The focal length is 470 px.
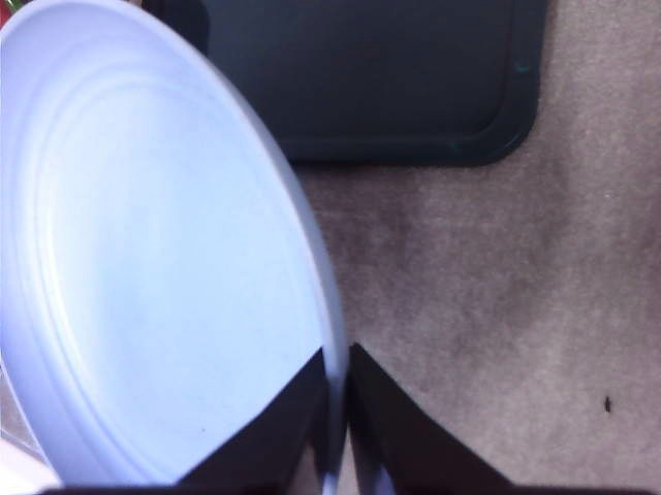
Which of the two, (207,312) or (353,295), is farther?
(353,295)

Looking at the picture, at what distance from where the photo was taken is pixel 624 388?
0.553ft

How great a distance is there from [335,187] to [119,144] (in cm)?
10.6

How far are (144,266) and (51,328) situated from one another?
0.077 metres

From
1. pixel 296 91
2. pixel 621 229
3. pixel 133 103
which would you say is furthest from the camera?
pixel 296 91

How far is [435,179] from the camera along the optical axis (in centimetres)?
21.2

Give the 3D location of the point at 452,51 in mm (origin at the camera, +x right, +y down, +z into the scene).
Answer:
(51, -88, 211)

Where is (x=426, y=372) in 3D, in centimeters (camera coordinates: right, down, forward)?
(3.8, 5.5, 20.4)

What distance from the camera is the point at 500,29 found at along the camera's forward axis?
20.1 centimetres

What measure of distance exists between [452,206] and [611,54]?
0.084 meters

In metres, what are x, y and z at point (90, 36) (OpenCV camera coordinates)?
(-0.075, -0.063, 0.140)

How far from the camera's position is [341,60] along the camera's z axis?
239 mm

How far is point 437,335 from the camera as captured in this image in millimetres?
204

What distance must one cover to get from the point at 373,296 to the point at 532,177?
0.087 metres

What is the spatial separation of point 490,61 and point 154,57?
138 mm

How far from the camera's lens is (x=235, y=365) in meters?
0.152

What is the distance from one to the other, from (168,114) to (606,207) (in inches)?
6.23

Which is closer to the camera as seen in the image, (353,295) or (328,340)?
(328,340)

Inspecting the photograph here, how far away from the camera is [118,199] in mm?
174

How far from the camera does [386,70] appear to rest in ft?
0.740

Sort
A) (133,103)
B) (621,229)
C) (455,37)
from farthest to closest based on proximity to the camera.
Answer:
1. (455,37)
2. (621,229)
3. (133,103)

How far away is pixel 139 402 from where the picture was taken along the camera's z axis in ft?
0.637

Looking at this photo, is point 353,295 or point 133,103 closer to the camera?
point 133,103
